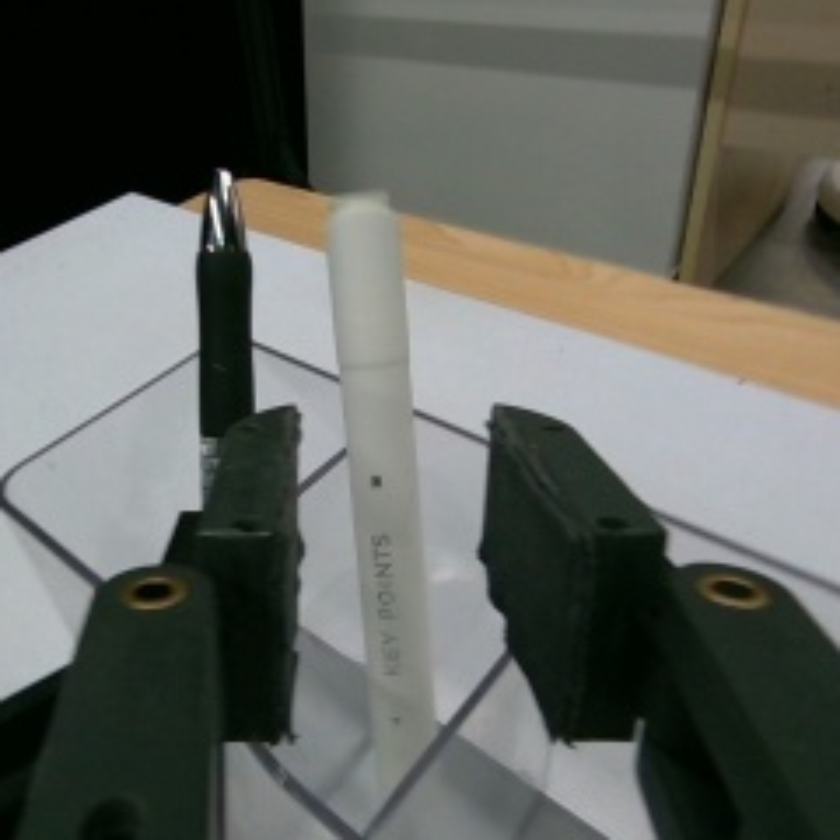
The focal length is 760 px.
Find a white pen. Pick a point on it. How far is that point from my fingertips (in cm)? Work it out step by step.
Where the fingertips would meet: pixel (387, 463), depth ≈ 11.2 cm
White pen: pixel (369, 288), depth ≈ 10.5 cm
Forward = object depth − fingertip depth = 10.5 − 11.2 = -0.7 cm
Right of the fingertips ≈ -0.3 cm
Down from the fingertips ≈ -2.5 cm
Straight-line distance = √(forward² + right² + down²) = √((-0.7)² + (-0.3)² + (-2.5)²) = 2.6 cm
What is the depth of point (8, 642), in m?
0.235
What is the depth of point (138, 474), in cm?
15.7
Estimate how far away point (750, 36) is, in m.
1.134
